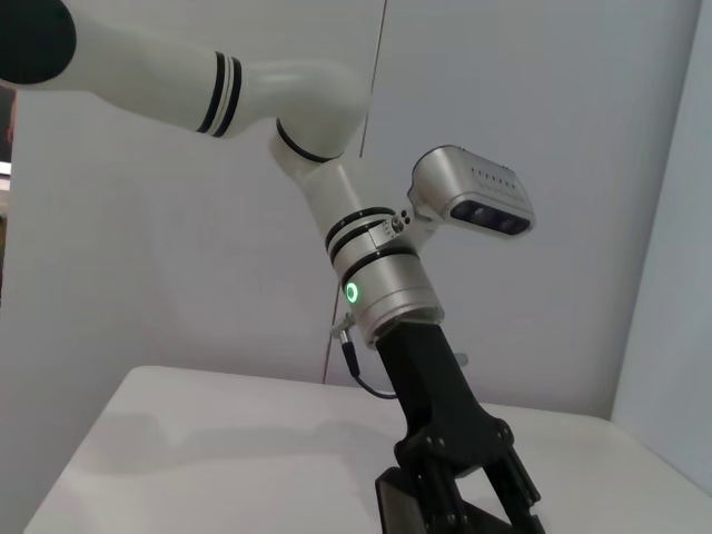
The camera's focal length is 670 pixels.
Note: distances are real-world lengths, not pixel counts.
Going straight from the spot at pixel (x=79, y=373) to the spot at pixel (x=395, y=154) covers 43.9 cm.
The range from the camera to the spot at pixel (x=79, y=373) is 77.4 cm.
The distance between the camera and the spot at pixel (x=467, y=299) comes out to 81.8 cm.
